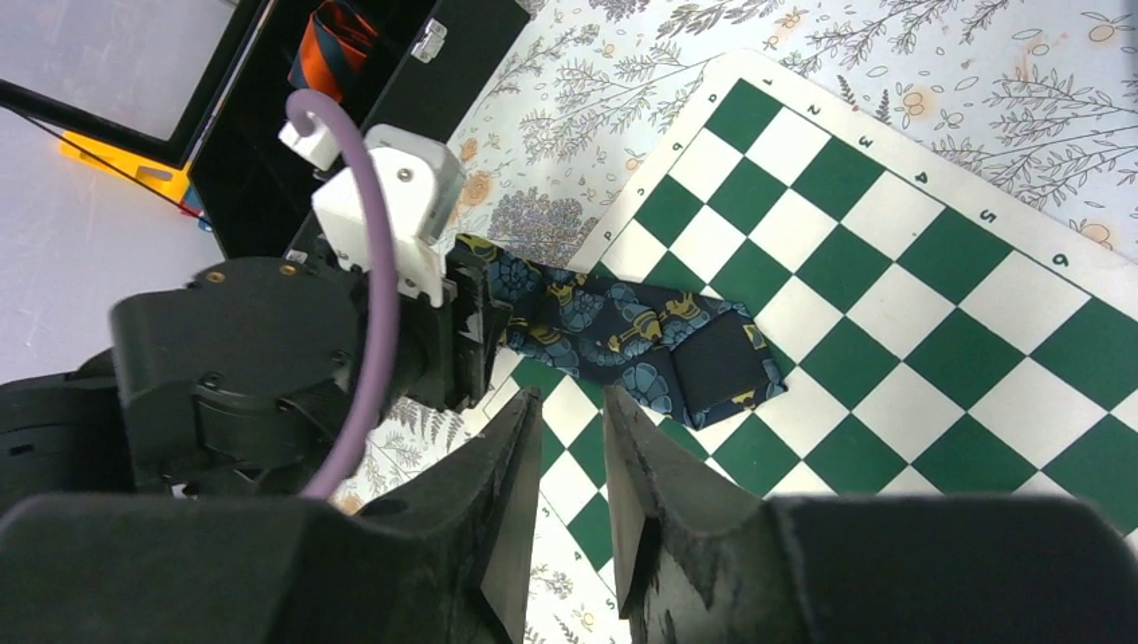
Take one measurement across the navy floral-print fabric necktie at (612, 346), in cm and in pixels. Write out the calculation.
True size ≈ 7.0 cm
Edge pixels: (603, 384), (629, 283)
Apparent size = sqrt((629 - 603)^2 + (384 - 283)^2) = 104 px
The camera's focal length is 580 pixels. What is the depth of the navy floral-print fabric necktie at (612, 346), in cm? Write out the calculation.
Distance = focal length * true size / apparent size = 580 * 7.0 / 104 = 39.0 cm
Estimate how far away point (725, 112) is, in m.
0.372
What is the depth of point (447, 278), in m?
0.289
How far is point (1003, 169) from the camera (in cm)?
28.5
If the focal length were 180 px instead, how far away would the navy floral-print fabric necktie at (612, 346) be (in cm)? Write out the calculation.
Distance = focal length * true size / apparent size = 180 * 7.0 / 104 = 12.1 cm
